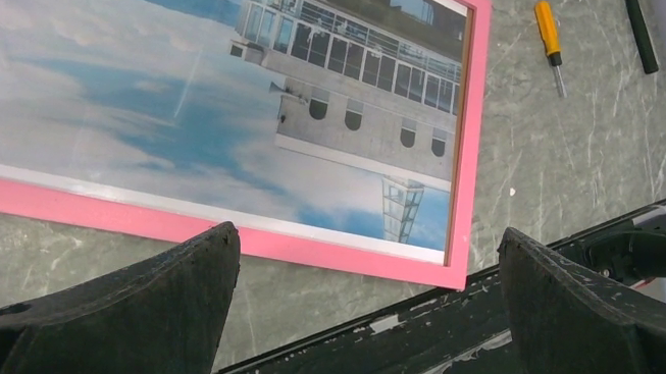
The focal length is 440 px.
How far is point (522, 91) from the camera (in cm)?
54.8
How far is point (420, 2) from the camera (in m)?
0.48
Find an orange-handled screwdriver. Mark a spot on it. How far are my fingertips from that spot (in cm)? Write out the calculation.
Where the fingertips would meet: at (368, 232), depth ≈ 14.9 cm
Orange-handled screwdriver: at (542, 7), depth ≈ 57.3 cm
Ahead = object depth - fingertip depth = 57.3 - 14.9 = 42.4 cm
Right of the fingertips ≈ 21.0 cm
Down from the fingertips ≈ -24.5 cm
Straight-line distance = sqrt(ahead^2 + right^2 + down^2) = sqrt(42.4^2 + 21.0^2 + (-24.5)^2) = 53.3 cm
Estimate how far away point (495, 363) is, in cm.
45.6
